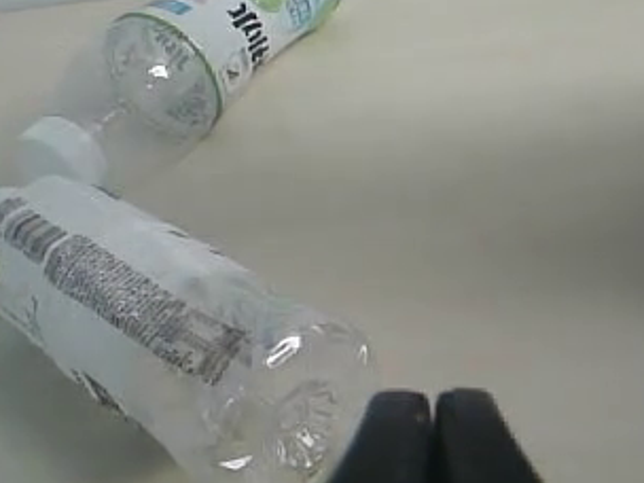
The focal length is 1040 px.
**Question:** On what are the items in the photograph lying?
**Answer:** A pale, plain surface

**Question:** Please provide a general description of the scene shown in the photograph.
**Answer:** Two clear plastic bottles with printed labels lie on their sides on a pale, plain surface. Two dark gripper fingertips are visible at the bottom edge of the view, and a soft shadow falls across the right side.

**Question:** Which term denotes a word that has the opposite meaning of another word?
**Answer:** An antonym

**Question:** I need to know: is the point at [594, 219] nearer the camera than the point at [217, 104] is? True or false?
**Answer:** True.

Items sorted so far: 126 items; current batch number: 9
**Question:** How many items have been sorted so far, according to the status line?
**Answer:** 126 items

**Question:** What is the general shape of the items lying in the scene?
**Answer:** They are roughly cylindrical.

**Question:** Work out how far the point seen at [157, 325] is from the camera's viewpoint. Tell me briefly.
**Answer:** Its depth is about 32.4 centimeters.

